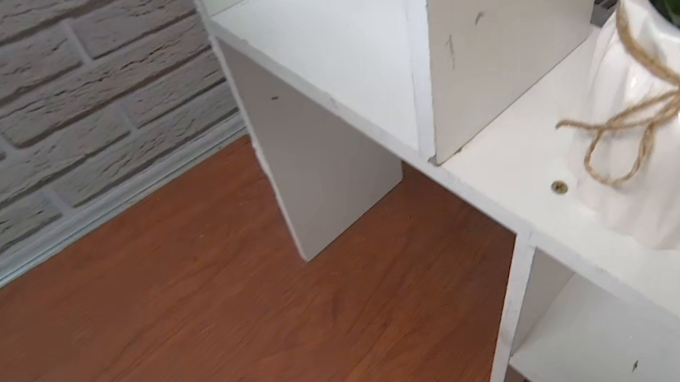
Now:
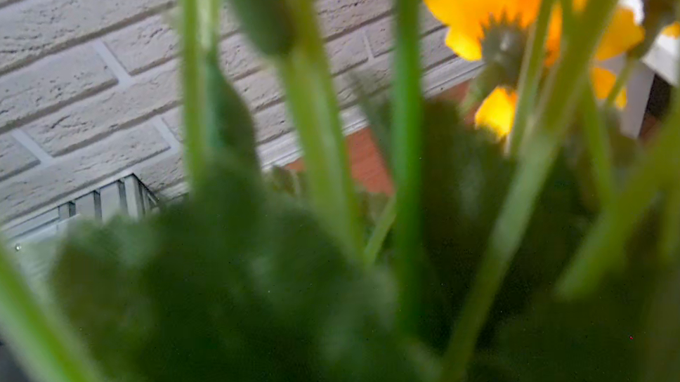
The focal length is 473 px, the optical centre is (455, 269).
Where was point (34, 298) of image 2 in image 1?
moved
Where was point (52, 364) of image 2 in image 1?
out of view
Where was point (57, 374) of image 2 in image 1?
out of view
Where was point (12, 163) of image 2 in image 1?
out of view
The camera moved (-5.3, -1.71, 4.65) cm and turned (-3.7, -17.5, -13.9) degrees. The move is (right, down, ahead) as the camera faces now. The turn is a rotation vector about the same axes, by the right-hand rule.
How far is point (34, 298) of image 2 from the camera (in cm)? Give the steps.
In image 1: it moved, so can't triangulate
Depth ≈ 6.3 cm
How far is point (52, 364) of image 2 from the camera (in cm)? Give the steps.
In image 1: out of view, so can't triangulate
Depth ≈ 6.1 cm
